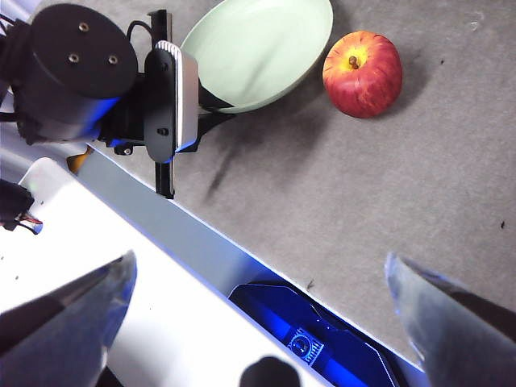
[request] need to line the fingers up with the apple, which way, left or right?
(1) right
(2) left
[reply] 1
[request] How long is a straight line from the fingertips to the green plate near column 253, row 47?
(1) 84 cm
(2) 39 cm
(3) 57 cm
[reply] 2
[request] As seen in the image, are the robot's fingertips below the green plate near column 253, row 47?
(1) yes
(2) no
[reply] 1
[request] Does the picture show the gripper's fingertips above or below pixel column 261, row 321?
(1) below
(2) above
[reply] 2
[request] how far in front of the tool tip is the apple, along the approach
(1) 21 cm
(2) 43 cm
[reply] 1
